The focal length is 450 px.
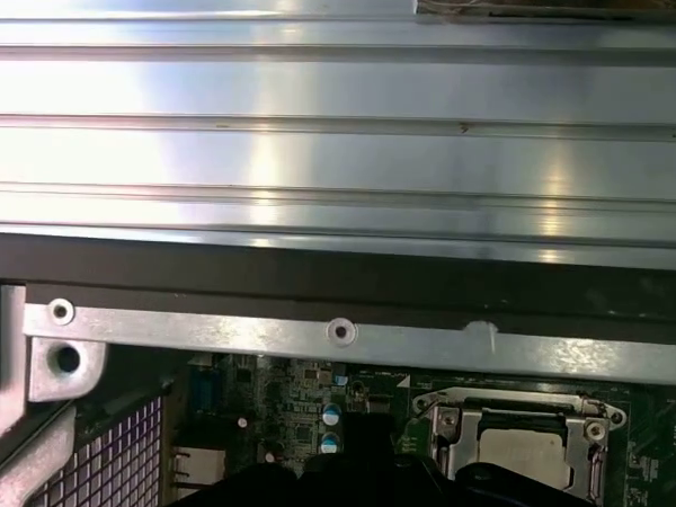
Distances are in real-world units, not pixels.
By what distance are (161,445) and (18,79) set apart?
220 mm

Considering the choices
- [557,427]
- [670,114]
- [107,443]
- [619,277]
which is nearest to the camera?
[619,277]

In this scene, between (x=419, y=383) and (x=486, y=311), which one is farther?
(x=419, y=383)

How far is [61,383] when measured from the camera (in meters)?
0.081

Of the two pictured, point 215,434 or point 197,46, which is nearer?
point 215,434

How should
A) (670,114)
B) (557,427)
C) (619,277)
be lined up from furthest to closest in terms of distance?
(670,114) → (557,427) → (619,277)

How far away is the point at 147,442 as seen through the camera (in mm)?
184

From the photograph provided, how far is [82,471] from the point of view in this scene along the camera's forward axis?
0.142 metres

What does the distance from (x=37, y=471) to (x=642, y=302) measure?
123 mm

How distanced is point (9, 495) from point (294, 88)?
0.214m

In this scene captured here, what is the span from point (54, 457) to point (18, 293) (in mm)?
40

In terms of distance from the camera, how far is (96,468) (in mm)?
148

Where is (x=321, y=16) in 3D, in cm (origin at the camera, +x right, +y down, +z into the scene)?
(-0.9, -13.2, 24.9)

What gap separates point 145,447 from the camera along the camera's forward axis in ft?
0.599

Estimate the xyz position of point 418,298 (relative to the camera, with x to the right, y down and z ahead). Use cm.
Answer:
(1.3, 0.7, 7.4)

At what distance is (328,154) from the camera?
255 mm

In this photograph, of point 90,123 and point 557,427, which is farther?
point 90,123

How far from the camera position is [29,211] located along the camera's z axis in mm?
254

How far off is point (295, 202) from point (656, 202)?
7.82 inches

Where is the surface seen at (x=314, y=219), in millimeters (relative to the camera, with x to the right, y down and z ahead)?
(-13, -19, 255)

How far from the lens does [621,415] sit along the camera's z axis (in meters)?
0.216

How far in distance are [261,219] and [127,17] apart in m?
0.138

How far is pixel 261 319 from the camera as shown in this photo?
0.251 ft
